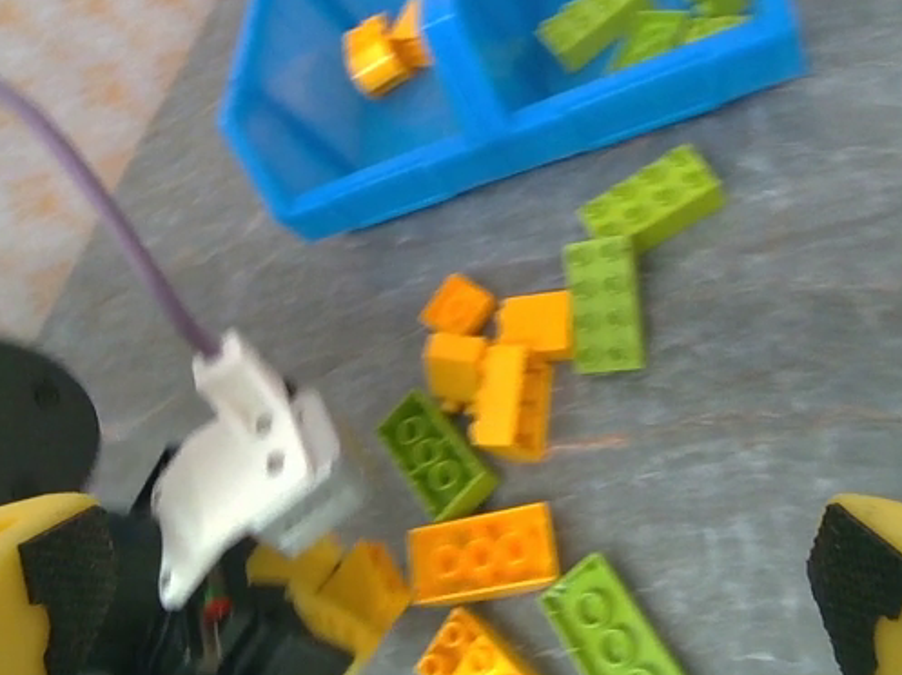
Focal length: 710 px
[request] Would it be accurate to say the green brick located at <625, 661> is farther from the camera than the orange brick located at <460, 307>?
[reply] no
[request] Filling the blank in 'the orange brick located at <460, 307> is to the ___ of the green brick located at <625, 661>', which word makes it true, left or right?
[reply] left
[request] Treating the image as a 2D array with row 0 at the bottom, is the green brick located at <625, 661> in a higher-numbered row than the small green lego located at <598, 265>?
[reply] no
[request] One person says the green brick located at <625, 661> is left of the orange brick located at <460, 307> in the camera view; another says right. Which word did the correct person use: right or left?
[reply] right
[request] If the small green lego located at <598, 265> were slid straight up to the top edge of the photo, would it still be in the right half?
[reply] yes
